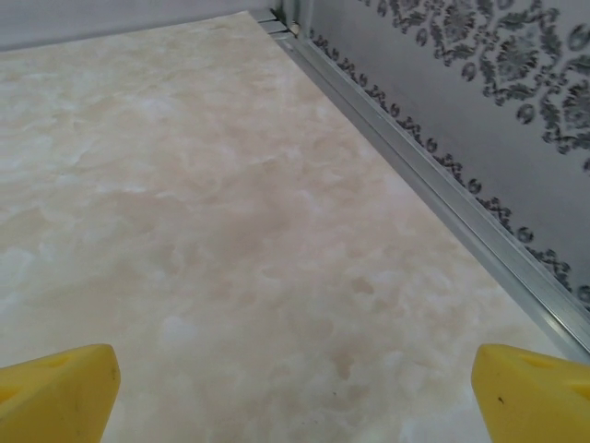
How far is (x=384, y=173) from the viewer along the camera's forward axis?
0.28 metres

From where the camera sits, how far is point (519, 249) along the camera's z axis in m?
0.26

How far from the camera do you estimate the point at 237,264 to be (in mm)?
219

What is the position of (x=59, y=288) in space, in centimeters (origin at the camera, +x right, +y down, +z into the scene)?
(-13.0, 3.5, 19.8)

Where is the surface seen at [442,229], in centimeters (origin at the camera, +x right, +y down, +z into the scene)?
(10.2, 0.3, 25.2)

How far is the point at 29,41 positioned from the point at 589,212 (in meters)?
0.48

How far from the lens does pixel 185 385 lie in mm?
176

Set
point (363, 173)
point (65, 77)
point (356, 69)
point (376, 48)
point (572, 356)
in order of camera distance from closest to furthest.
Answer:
point (572, 356) → point (363, 173) → point (65, 77) → point (376, 48) → point (356, 69)

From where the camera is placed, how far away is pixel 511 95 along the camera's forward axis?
0.861 feet

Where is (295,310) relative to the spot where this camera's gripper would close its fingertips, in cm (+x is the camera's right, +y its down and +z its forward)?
(-0.1, 1.3, 11.2)

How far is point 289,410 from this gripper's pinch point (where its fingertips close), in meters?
0.10

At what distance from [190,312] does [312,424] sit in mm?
85

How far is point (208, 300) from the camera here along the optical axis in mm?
203

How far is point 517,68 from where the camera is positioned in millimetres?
252

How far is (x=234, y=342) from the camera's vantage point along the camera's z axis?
19.1cm

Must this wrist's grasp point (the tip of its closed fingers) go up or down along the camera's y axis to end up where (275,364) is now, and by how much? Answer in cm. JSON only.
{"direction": "down", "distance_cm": 3.6}

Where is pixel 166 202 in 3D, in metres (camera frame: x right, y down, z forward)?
(-0.085, -0.015, 0.239)

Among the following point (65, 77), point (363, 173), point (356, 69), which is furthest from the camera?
point (356, 69)

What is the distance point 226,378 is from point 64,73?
29.3 cm

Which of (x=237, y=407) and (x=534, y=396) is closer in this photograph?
(x=534, y=396)

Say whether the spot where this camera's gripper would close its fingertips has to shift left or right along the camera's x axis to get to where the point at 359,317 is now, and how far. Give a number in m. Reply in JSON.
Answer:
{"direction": "right", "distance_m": 0.036}

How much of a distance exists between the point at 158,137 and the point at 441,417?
25.8cm

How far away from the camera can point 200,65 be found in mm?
336

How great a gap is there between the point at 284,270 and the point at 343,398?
77mm

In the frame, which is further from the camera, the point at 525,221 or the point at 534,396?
the point at 525,221

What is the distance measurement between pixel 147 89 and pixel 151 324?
0.21 metres

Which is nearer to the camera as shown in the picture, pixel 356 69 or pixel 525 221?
pixel 525 221
